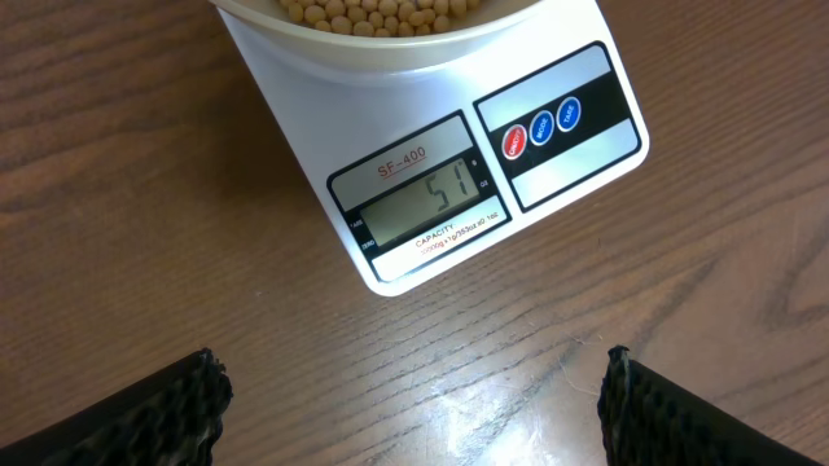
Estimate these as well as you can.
Query: how much distance between gripper fingers and the scale near (569, 163)
Measure in centimetres.
Result: roughly 14 cm
